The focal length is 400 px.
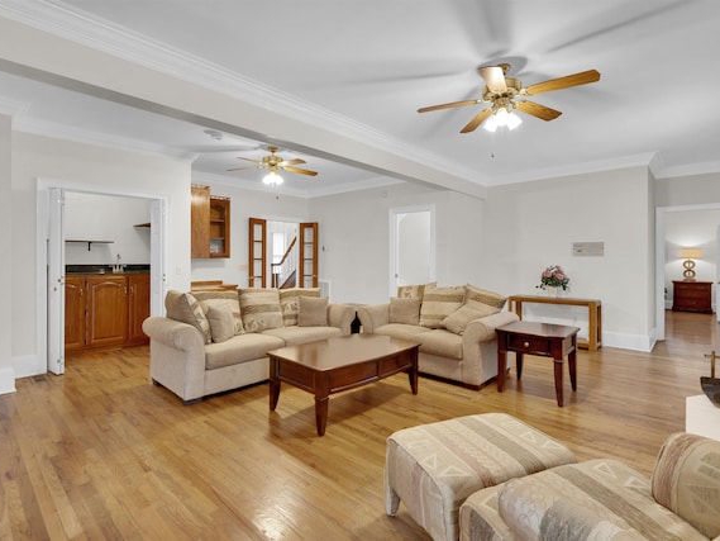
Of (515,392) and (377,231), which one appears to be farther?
(377,231)

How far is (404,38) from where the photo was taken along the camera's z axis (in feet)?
8.60

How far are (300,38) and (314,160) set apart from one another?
10.6 ft

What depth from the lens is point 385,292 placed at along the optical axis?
7147 mm

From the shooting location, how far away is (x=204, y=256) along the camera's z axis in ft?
20.0

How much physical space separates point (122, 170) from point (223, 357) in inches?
111

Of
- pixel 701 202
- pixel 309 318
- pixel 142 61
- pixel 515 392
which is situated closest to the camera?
pixel 142 61

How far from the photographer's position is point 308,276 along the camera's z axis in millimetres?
8300

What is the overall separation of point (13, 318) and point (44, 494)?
2.76 m

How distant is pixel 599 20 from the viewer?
2.48m

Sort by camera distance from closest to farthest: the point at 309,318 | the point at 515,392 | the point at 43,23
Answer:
the point at 43,23 → the point at 515,392 → the point at 309,318

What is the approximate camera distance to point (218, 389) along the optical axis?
138 inches

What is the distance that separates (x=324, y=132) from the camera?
3819mm

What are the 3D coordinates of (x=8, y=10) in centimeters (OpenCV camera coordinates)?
(-190, -140, 207)

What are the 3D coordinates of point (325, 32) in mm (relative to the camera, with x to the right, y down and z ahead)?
(-222, -1522, 2536)

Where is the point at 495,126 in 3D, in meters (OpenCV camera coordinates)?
(1.07, -1.15, 3.21)

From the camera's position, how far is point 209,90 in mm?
2959

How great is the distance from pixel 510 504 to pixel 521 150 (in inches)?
195

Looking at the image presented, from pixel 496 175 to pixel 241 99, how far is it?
15.5 ft

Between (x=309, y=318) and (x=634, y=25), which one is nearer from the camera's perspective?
(x=634, y=25)

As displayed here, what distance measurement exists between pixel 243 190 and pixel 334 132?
3777 millimetres

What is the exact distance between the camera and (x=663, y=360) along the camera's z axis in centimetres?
504

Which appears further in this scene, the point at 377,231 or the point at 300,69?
the point at 377,231
